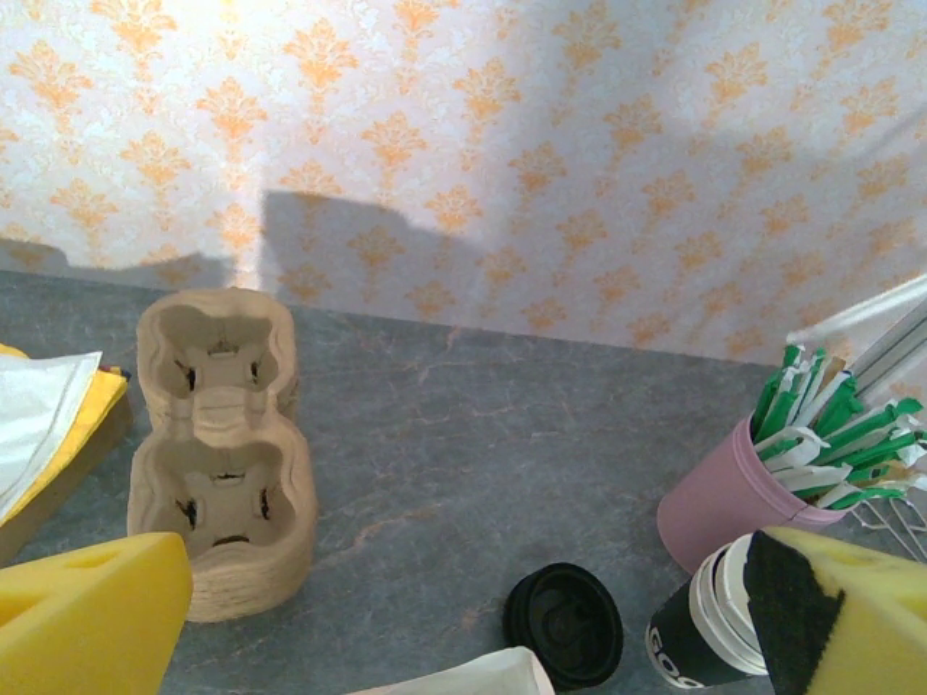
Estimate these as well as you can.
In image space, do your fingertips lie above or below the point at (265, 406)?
In the image, the fingertips are below the point at (265, 406).
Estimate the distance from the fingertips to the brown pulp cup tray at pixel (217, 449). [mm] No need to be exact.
Around 326 mm to the brown pulp cup tray.
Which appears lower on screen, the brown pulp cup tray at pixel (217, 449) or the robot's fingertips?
The robot's fingertips are lower in the 2D image.
